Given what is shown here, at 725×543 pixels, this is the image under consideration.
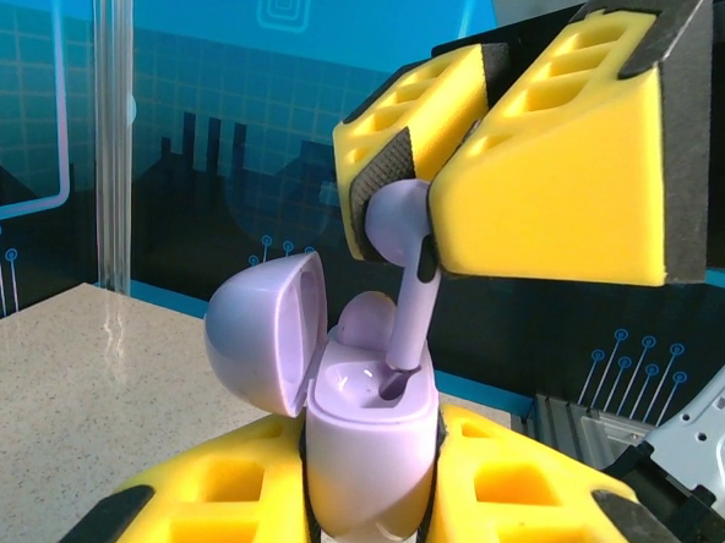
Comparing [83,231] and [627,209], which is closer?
[627,209]

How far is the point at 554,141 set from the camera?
0.069 meters

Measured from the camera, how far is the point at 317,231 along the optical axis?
2.385 feet

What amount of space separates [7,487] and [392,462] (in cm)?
51.0

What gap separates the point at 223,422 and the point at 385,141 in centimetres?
52.2

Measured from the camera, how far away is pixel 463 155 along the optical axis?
0.242ft

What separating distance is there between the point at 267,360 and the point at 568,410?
0.720m

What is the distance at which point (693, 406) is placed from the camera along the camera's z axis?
1.188ft

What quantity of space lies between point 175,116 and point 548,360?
0.667m

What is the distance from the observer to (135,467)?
18.44 inches

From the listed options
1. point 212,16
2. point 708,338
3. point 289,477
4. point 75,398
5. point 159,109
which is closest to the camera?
point 289,477

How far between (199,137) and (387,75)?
0.306 meters

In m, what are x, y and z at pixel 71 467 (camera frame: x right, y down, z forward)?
(-0.278, 0.188, 0.455)

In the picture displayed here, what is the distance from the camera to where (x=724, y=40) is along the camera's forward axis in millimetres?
107

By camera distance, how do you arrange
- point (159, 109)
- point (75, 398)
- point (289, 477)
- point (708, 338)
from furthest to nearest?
point (159, 109) > point (708, 338) > point (75, 398) > point (289, 477)

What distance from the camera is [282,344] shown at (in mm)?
69

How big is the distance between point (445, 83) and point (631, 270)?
2.21 inches

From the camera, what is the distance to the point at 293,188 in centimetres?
71.5

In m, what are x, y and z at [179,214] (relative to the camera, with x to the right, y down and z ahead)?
(-0.301, -0.094, 0.781)

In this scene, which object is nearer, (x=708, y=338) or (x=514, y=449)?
(x=514, y=449)

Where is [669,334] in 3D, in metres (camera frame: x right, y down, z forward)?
(0.411, 0.084, 0.634)

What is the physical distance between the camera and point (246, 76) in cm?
67.8

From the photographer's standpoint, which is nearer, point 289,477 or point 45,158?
point 289,477
